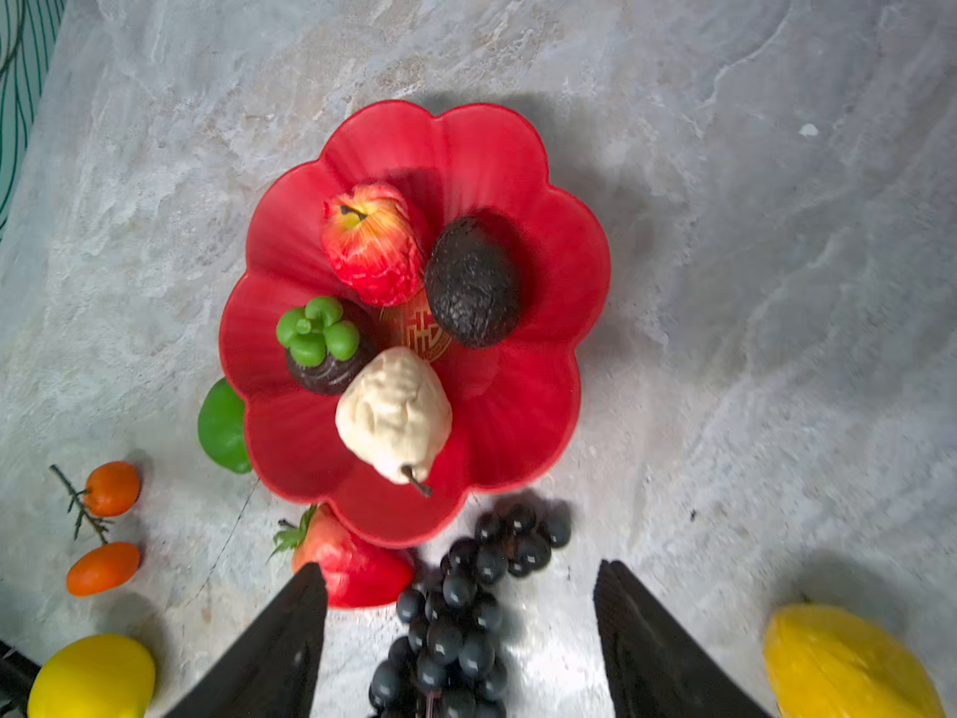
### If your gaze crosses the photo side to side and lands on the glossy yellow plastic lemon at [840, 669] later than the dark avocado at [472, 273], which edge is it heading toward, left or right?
right

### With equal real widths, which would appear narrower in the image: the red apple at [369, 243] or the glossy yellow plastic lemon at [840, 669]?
the red apple

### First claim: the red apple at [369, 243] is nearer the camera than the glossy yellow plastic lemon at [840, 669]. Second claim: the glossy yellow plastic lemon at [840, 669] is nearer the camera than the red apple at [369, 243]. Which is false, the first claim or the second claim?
the first claim

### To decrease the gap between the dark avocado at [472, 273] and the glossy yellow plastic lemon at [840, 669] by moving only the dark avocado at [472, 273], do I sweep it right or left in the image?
right

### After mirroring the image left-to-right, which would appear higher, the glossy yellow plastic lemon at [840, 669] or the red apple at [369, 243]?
the red apple

